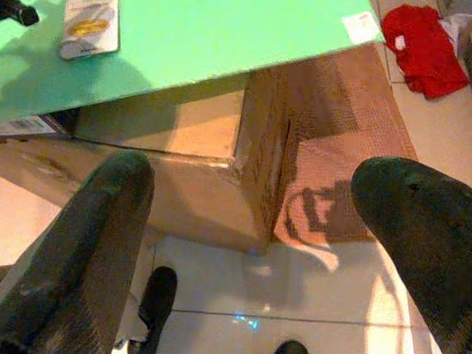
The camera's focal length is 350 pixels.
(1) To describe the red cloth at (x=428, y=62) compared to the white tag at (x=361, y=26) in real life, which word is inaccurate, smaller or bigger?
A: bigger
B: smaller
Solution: B
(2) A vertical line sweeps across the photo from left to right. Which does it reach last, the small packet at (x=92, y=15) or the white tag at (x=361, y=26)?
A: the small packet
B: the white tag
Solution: B
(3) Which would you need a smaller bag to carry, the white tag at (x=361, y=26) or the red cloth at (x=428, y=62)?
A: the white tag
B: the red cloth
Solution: A
